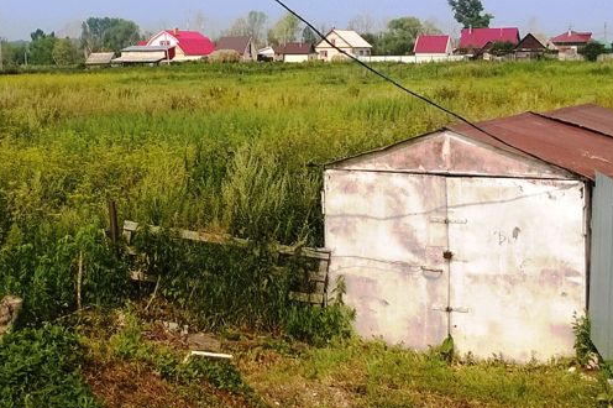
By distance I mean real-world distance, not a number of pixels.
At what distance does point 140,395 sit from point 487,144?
3.85 metres

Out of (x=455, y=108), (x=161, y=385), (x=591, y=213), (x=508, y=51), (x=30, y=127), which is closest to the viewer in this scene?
(x=161, y=385)

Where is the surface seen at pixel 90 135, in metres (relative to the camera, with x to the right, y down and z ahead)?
(-3.86, -1.22, 14.02)

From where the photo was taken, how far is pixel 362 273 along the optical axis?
26.6ft

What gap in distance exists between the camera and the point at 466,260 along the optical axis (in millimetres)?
7642

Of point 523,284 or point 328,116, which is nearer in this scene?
point 523,284

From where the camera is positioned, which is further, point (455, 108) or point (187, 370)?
point (455, 108)

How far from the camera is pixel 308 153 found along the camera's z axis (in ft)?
38.9

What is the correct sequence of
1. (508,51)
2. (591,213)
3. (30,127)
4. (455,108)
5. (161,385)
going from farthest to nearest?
(508,51) > (455,108) > (30,127) > (591,213) > (161,385)

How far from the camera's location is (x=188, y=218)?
8.98m

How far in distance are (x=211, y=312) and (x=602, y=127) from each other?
5644 mm

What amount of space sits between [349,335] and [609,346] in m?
2.53

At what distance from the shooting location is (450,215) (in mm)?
7683

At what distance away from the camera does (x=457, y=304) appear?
7.71 meters

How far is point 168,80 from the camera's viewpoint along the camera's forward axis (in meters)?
40.1

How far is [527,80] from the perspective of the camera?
121 feet

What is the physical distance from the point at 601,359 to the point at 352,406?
2.18 m

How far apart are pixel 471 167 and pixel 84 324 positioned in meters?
3.89

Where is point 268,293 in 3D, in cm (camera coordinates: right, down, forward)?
(-39, 90, 818)

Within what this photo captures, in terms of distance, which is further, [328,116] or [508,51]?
[508,51]

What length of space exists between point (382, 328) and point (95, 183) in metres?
4.32

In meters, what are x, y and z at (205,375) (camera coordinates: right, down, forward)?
(-0.77, 1.29, 6.15)

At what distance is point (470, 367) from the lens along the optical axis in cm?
741
